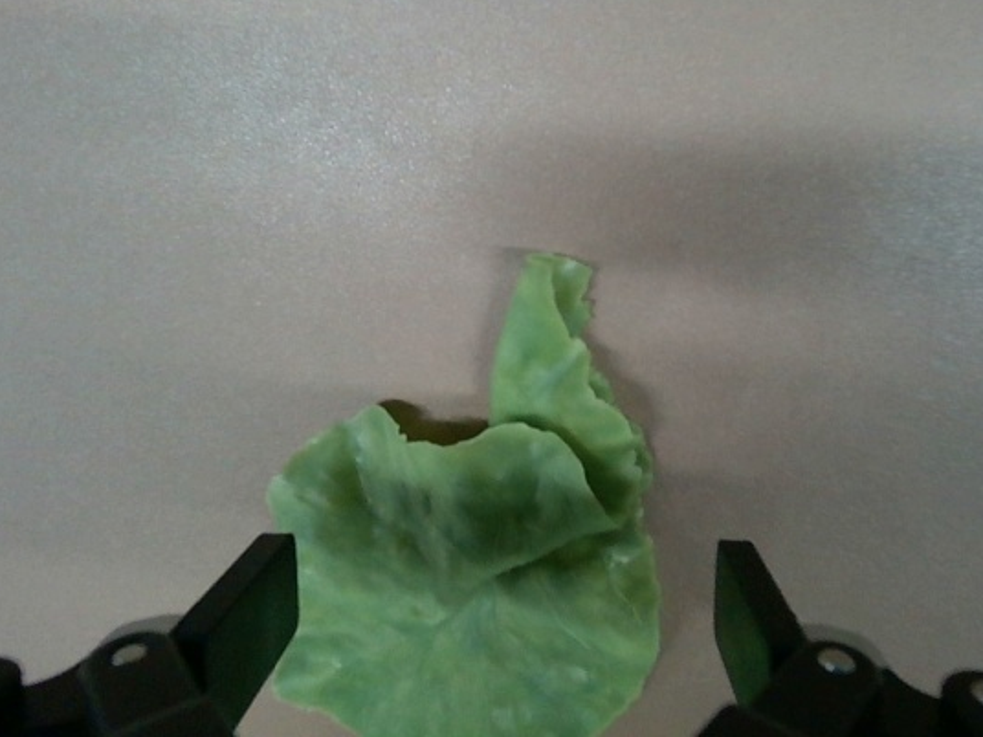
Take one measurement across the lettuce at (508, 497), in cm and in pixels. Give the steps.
True size ≈ 9.5 cm
Endpoints: (270, 507), (642, 492)
Size in the image = √((642 − 270)² + (507 − 492)²) = 372 px
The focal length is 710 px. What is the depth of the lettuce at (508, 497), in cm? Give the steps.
Depth = focal length × true size / size in the image = 710 × 9.5 / 372 = 18.1 cm
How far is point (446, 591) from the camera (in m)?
0.178
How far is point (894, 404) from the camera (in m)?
0.172
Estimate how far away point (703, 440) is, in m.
0.177
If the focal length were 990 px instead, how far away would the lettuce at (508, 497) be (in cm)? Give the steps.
Depth = focal length × true size / size in the image = 990 × 9.5 / 372 = 25.3 cm
